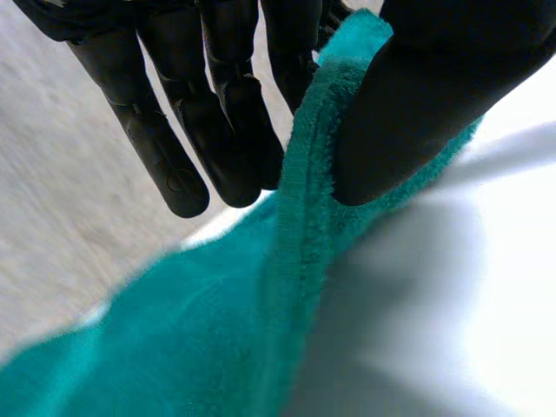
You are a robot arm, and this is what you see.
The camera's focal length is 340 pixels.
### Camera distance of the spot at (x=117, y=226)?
approx. 0.653 m

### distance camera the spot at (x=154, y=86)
approx. 0.717 m

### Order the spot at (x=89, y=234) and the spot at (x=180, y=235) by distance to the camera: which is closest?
the spot at (x=89, y=234)

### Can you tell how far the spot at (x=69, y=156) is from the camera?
approx. 0.614 m

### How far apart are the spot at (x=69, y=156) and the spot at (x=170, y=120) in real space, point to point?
approx. 0.215 m

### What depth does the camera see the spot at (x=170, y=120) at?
approx. 0.736 m

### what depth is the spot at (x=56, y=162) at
approx. 0.602 m

